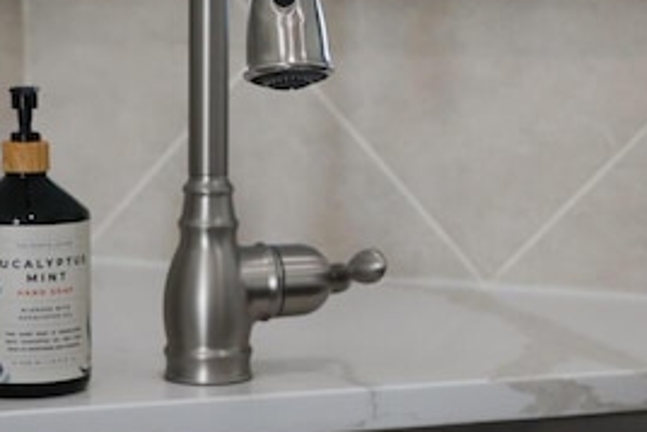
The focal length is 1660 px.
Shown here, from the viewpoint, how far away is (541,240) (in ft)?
4.49

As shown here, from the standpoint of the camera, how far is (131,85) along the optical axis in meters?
1.46

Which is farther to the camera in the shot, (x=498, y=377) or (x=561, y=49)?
(x=561, y=49)

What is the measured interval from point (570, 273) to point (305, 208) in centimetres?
23

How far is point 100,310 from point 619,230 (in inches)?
16.6

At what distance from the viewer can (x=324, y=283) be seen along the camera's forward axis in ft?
3.52

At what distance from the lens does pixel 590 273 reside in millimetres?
1358

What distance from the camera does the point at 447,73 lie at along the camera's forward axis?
1.37 meters

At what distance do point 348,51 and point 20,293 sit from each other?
484 millimetres

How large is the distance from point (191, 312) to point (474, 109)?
0.41 metres

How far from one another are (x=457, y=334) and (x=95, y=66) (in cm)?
46

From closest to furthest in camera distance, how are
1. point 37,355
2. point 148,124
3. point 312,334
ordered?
point 37,355
point 312,334
point 148,124

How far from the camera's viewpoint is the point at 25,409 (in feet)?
3.22

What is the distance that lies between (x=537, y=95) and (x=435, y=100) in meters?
0.08

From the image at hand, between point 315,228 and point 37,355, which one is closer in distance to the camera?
point 37,355

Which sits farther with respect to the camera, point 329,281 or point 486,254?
point 486,254

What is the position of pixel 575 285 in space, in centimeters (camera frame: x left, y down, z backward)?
(-21, 6, -136)

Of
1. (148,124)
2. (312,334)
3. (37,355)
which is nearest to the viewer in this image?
(37,355)

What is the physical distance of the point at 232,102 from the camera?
1419 millimetres

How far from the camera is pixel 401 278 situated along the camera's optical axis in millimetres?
1405

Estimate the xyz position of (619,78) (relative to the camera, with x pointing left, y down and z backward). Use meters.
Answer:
(-0.24, -0.11, -1.33)

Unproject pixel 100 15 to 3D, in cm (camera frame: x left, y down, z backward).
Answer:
(20, -18, -147)

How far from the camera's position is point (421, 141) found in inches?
54.4
